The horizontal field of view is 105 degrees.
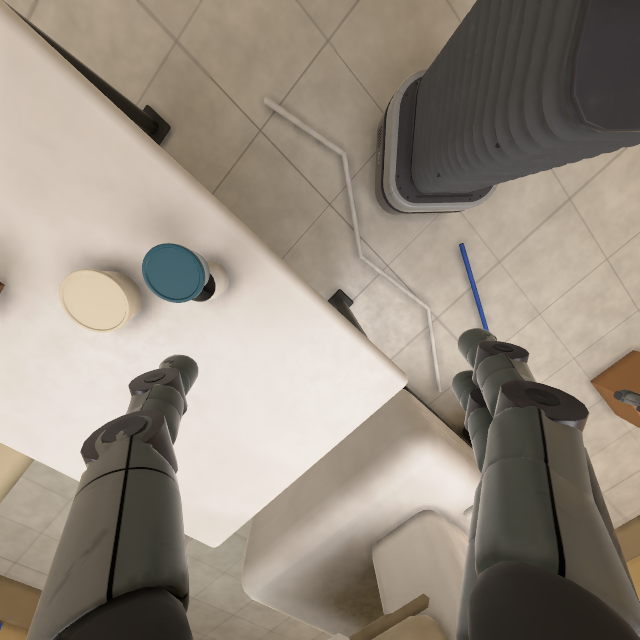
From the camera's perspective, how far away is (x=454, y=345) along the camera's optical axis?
152.3 cm

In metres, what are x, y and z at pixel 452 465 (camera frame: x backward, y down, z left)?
(-1.128, 0.674, -0.614)

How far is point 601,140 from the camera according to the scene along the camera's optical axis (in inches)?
17.86

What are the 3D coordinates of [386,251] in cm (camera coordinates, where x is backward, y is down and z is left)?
(-132.6, -37.3, -36.2)

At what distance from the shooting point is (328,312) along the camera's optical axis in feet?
1.834

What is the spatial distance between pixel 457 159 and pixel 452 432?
1.495m

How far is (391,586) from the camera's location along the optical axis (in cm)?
104.9

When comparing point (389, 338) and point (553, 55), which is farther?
point (389, 338)

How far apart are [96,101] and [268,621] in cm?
381.5

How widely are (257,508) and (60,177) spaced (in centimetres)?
92.9

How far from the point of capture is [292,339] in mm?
572

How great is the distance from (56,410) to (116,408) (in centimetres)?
14.3

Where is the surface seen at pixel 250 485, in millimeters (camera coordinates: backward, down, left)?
(-707, 481, 202)

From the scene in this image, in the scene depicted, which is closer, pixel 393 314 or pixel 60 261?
pixel 60 261

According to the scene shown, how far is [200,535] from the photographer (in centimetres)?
76.1

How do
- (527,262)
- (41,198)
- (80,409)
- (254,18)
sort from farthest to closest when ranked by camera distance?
(527,262)
(254,18)
(80,409)
(41,198)

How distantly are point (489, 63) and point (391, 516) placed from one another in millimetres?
1653

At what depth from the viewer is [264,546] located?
1.377m

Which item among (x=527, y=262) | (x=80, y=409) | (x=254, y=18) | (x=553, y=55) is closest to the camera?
(x=553, y=55)

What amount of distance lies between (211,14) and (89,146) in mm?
1096

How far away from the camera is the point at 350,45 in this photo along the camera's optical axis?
1.051 m

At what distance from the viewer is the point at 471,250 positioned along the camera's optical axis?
1346mm

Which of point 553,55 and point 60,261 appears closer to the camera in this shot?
point 553,55
